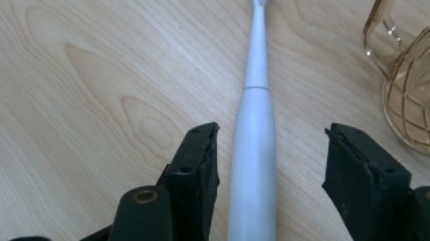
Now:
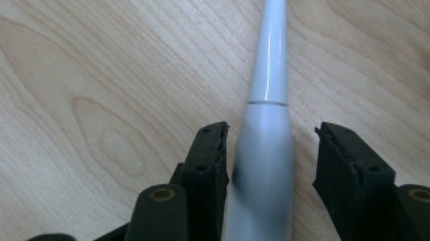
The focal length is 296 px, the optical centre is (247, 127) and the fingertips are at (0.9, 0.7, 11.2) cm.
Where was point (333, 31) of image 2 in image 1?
[298, 47]
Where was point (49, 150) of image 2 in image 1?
[104, 133]
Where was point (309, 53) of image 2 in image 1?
[283, 62]
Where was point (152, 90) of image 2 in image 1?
[177, 89]
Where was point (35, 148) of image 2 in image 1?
[95, 132]
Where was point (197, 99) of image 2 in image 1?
[208, 94]
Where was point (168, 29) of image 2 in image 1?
[188, 50]
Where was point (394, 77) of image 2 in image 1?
[341, 75]
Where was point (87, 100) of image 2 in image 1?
[132, 98]
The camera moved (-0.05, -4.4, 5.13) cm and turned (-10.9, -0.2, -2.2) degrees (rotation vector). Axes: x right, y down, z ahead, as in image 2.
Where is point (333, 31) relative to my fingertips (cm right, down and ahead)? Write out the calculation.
Match in image 1: (298, 47)
Lens distortion: small
Without the rotation = (298, 47) rotated by (10.9, 0.2, 2.2) degrees = (307, -15)
Disparity in y = -15 − 31 = -46 px
Pixels from centre = -15 − 127 = -142 px
Depth = (focal length × move down − pixels from centre × move ahead) ÷ disparity = (296 × (-4.4) − (-142) × 5.13) ÷ (-46) = (-1302.4 − (-728.46)) ÷ (-46) = -573.94 ÷ (-46) = 12.5 cm
Right of the camera = (x − centre x) × depth ÷ focal length = (333 − 247) × 12.5 ÷ 296 = 3.6 cm
Down from the camera = (y − centre y) × depth ÷ focal length = (31 − 127) × 12.5 ÷ 296 = -4.1 cm
From the fingertips = (right, down, depth) − fingertips = (3.6, -4.1, 12.5) − (0.9, 0.7, 11.2) = (2.7, -4.8, 1.3) cm
Is that point where the fingertips would close? no
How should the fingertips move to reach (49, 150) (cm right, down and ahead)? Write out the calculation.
Match in image 1: (104, 133)
Lens distortion: small
Without the rotation = (104, 133) rotated by (10.9, 0.2, 2.2) degrees = (104, 71)
Disparity in y = 71 − 150 = -79 px
Pixels from centre = 71 − 127 = -56 px
Depth = (focal length × move down − pixels from centre × move ahead) ÷ disparity = (296 × (-4.4) − (-56) × 5.13) ÷ (-79) = (-1302.4 − (-287.28)) ÷ (-79) = -1015.12 ÷ (-79) = 12.8 cm
Right of the camera = (x − centre x) × depth ÷ focal length = (49 − 247) × 12.8 ÷ 296 = -8.6 cm
Down from the camera = (y − centre y) × depth ÷ focal length = (150 − 127) × 12.8 ÷ 296 = 1.0 cm
From the fingertips = (right, down, depth) − fingertips = (-8.6, 1.0, 12.8) − (0.9, 0.7, 11.2) = (-9.5, 0.3, 1.6) cm
Is that point where the fingertips would close? no
